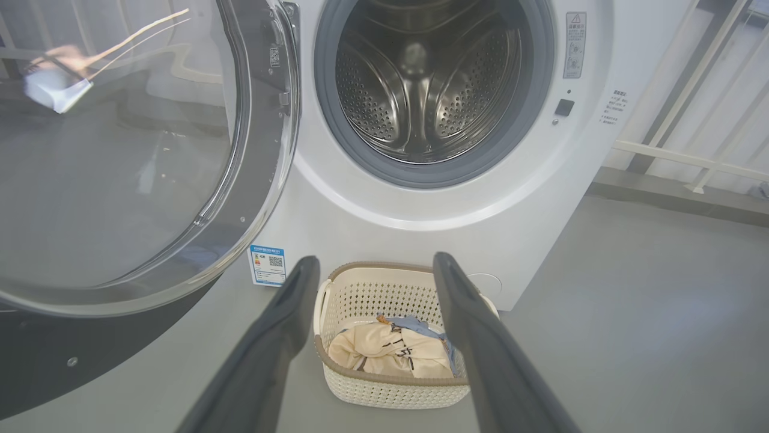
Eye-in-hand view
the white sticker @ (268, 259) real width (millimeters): 64
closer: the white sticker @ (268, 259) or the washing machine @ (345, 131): washing machine
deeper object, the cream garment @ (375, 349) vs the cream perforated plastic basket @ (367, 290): cream perforated plastic basket
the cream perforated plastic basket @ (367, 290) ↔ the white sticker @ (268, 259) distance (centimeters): 19.9
